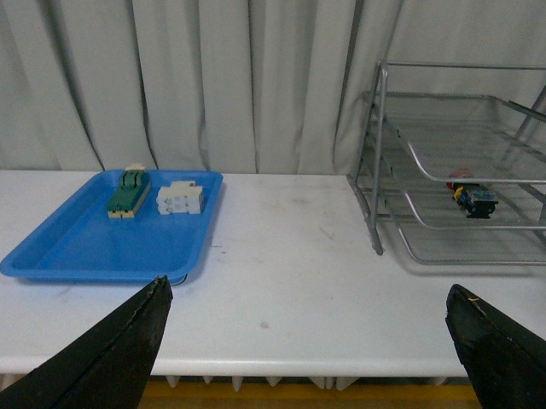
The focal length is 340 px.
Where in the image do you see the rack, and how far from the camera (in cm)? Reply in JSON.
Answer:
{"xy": [375, 170], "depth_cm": 55.3}

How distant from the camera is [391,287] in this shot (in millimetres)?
474

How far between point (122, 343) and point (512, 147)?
27.84 inches

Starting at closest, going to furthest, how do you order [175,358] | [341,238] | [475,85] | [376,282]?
[175,358] < [376,282] < [341,238] < [475,85]

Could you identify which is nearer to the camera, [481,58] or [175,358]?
[175,358]

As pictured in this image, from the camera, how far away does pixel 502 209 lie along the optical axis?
60.5 centimetres

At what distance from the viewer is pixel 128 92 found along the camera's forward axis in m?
0.656

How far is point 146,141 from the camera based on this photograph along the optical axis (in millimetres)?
719

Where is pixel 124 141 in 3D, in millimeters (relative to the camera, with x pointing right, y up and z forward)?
(-314, 145, 717)

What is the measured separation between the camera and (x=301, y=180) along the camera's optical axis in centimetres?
75.6

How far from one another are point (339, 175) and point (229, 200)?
0.874 ft

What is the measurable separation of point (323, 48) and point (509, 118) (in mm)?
384

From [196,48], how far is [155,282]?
2.014ft

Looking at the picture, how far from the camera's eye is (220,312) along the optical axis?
430 millimetres

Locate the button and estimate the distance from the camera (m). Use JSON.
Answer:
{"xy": [475, 198], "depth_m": 0.516}

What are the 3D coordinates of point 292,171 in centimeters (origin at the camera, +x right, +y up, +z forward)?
(4.4, 8.6, 77.4)

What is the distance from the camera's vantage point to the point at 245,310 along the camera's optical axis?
0.433 meters

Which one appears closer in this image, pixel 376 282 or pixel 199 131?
pixel 376 282

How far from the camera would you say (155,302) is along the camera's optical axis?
89mm
